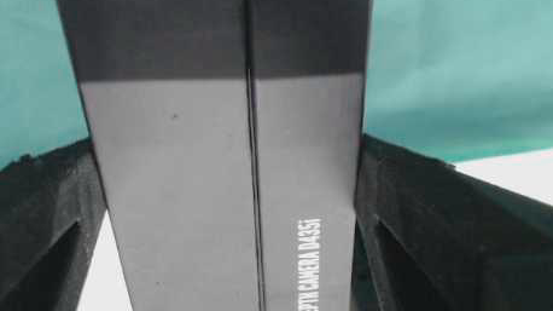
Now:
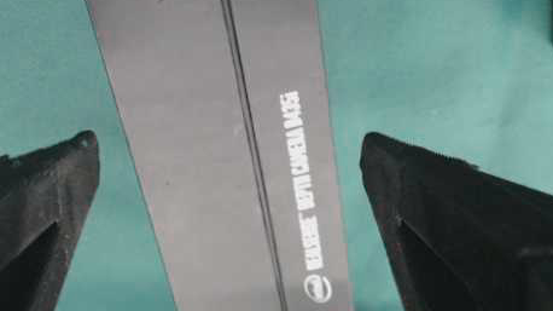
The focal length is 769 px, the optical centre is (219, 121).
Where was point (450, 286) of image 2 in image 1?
on the gripper
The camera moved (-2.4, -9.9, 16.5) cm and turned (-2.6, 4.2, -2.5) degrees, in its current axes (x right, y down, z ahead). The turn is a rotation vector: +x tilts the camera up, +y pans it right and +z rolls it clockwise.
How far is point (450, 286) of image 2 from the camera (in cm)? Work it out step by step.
In image 1: it moves with the camera, so can't triangulate
Depth by eye ≈ 13.2 cm
